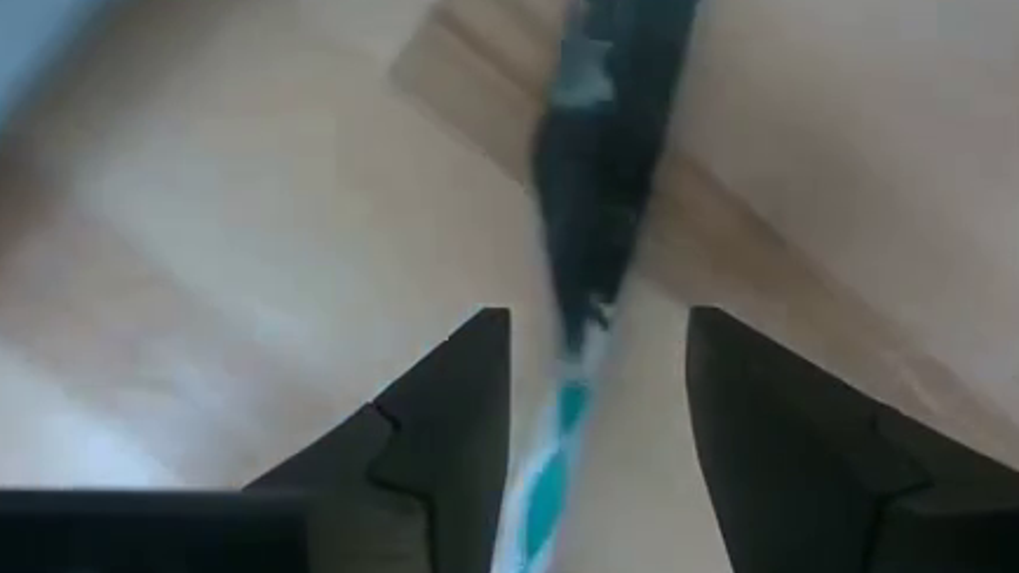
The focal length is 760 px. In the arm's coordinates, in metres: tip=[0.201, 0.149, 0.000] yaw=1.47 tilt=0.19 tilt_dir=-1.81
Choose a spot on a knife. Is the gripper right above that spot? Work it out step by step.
Knife: pixel (592, 179)
Going straight down, the gripper lands at: (608, 288)
Offset right in the image ≈ -0.003 m
Offset up in the image ≈ 0.019 m
Image right, in the arm's axes = (cos(yaw), sin(yaw)) = (cos(1.47), sin(1.47)) = (0.101, 0.995)
Image up, in the arm's axes = (-sin(yaw), cos(yaw)) = (-0.995, 0.101)
Move = offset right * image right + offset up * image up = -0.003 * (0.101, 0.995) + 0.019 * (-0.995, 0.101) = (-0.019, -0.001) m
Target = tip + move = (0.201, 0.149) + (-0.019, -0.001) = (0.182, 0.148) m
Distance to move = sqrt((-0.019)^2 + (-0.001)^2) = 0.019 m
Lined up (within 0.02 m)? 0.019 < 0.02, so yes
